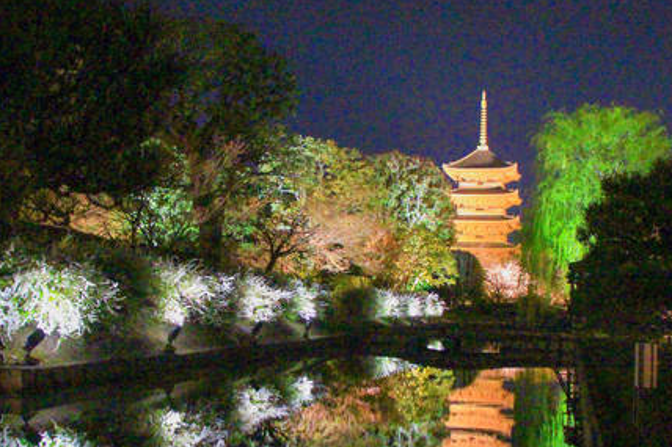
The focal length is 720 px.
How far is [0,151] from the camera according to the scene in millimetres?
13302

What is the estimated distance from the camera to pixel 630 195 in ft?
40.3

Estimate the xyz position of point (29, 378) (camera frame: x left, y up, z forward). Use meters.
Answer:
(5.28, -2.67, 12.16)

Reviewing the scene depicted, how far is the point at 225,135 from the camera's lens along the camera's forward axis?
82.4ft

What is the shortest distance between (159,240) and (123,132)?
6.94m

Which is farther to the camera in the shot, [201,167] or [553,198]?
[553,198]

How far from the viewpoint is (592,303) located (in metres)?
12.3

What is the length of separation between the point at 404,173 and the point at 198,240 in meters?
22.9

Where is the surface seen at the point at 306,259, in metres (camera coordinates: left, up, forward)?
(1.25, -1.56, 30.70)

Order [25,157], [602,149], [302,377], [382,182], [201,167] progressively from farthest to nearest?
[382,182], [602,149], [201,167], [302,377], [25,157]

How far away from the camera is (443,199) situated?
153 feet

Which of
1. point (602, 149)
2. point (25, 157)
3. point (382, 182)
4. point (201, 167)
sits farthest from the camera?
point (382, 182)

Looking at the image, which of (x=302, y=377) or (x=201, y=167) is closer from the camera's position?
(x=302, y=377)

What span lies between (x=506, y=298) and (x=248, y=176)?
30.5m

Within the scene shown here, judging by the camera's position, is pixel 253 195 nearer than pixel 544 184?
Yes

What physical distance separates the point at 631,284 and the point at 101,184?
11201mm

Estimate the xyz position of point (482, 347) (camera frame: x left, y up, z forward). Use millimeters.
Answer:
(-6924, -5863, 33751)

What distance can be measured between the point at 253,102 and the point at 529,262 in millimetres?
20160

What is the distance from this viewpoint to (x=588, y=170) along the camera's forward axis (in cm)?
3605

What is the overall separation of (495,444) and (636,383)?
2.30 metres

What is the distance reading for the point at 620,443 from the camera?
7790 millimetres

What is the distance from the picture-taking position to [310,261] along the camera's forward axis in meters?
30.9

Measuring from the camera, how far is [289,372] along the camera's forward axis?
60.2 feet
